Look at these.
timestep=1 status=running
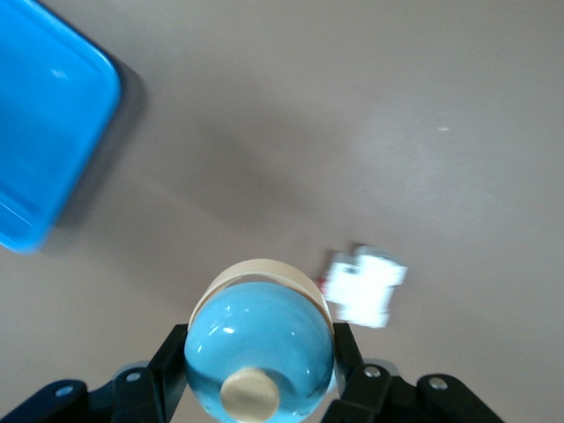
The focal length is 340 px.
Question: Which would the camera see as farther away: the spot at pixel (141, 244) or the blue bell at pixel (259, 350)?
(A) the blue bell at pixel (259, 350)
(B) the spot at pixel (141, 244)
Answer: B

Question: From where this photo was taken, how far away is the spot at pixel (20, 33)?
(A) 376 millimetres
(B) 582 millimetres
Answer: A

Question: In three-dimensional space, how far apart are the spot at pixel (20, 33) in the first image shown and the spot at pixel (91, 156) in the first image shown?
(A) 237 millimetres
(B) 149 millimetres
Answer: B

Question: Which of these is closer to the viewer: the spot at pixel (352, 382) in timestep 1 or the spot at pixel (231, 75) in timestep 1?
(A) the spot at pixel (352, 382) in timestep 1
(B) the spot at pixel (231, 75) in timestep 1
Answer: A

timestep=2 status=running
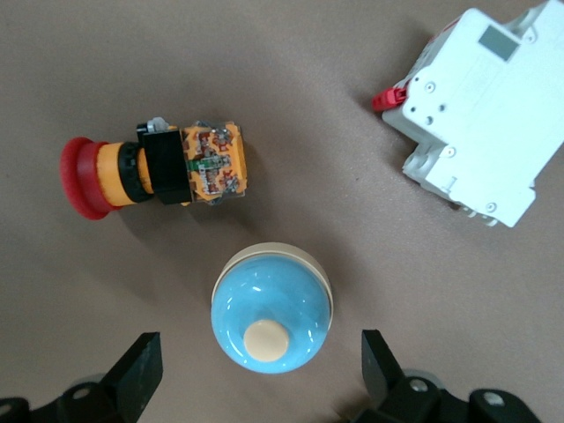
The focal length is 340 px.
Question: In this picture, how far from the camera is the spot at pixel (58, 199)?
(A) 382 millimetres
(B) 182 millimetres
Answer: B

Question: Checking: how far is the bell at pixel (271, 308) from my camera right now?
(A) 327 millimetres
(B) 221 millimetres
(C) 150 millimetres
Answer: C

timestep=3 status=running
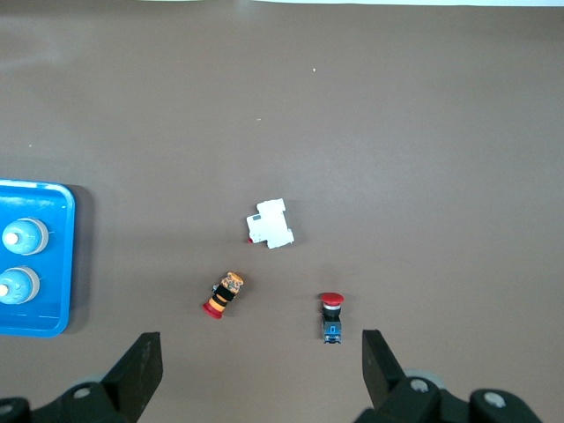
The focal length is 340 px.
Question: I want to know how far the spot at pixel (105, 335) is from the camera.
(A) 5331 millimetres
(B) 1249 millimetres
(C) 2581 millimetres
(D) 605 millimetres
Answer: D

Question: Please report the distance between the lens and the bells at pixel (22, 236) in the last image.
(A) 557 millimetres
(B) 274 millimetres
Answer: A

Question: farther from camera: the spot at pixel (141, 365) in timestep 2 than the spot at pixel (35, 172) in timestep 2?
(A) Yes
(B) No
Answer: B

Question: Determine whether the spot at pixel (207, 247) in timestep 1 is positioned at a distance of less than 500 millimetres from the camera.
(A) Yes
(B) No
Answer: A

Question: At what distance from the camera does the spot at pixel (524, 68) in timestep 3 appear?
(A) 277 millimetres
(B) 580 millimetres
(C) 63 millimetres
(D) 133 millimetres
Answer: B

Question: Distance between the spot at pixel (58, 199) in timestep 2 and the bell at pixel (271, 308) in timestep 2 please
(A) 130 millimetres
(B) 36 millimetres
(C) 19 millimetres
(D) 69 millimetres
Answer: A

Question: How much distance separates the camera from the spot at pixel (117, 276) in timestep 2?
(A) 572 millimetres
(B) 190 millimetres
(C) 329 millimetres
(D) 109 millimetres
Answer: B

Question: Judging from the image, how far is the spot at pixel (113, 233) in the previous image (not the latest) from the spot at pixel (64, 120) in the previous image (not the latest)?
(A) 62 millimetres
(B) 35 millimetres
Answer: A

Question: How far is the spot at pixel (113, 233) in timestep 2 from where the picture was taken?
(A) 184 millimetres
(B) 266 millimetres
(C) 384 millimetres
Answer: A

